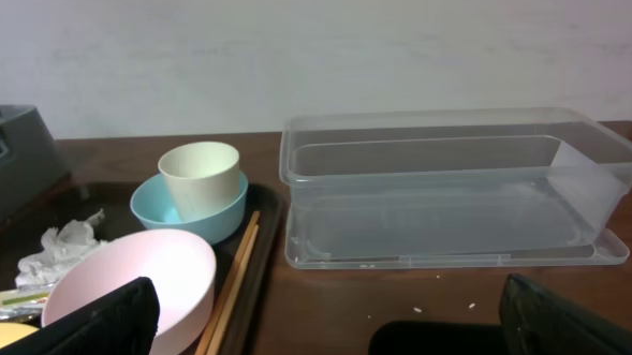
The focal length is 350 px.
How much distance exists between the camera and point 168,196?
1.280 ft

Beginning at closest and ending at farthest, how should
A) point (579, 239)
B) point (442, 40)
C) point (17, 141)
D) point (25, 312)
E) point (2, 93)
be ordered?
point (25, 312) → point (579, 239) → point (17, 141) → point (442, 40) → point (2, 93)

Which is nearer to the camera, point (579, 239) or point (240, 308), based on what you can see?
point (240, 308)

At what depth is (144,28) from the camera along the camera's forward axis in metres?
0.535

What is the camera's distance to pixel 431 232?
32.3 cm

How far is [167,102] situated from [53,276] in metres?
0.356

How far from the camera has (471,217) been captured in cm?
31.3

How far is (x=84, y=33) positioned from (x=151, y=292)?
1.976 feet

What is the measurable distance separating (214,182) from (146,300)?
23.4 cm

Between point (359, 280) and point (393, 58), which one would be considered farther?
point (393, 58)

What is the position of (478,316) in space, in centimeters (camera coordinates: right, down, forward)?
(13.2, 11.3, 27.8)

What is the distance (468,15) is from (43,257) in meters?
0.607

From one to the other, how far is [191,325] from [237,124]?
421 mm

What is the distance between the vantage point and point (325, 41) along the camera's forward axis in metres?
0.537

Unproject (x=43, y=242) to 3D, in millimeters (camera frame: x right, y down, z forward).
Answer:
(-270, 65, 347)

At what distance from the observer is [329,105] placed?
589 millimetres

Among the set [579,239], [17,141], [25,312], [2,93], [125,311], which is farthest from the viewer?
[2,93]

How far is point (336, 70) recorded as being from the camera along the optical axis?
559 mm

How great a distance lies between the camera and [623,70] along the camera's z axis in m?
0.544

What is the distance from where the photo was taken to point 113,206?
43.1 centimetres

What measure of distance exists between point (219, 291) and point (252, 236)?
6.4cm

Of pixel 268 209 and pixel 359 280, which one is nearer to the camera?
pixel 359 280

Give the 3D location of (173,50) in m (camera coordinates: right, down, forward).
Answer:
(-0.225, -0.200, 0.552)
